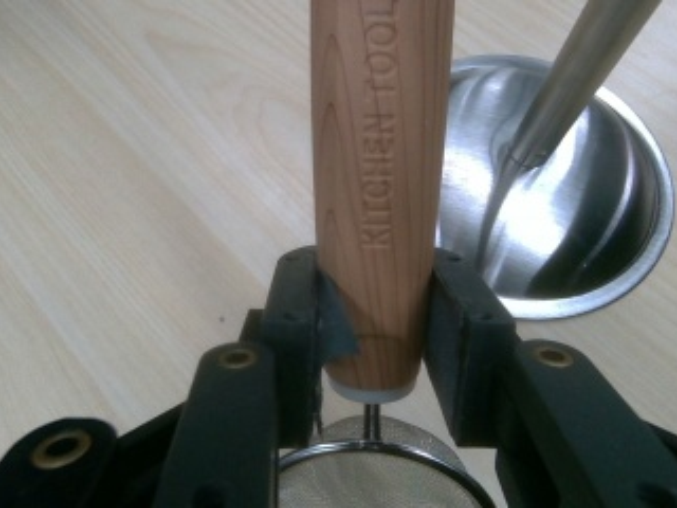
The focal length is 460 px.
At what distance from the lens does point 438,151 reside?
8.4 cm

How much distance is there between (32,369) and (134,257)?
0.214ft

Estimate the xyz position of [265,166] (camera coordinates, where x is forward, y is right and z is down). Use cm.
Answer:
(23.1, -3.7, -4.4)

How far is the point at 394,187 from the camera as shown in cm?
8.2

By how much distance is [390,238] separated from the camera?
86 mm

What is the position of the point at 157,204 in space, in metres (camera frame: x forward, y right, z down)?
(0.225, -0.090, -0.025)

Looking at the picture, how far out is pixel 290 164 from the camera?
0.231 m

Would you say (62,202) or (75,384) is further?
(62,202)

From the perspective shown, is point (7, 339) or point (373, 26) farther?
point (7, 339)

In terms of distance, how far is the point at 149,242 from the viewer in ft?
0.717

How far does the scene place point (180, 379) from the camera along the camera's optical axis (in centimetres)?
19.6

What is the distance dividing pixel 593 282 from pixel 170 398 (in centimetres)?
19.1

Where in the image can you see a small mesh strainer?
(371, 466)

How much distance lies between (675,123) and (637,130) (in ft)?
0.092

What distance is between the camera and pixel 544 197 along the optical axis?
221mm

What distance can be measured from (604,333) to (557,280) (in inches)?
1.15

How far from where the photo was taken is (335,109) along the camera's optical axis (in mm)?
80
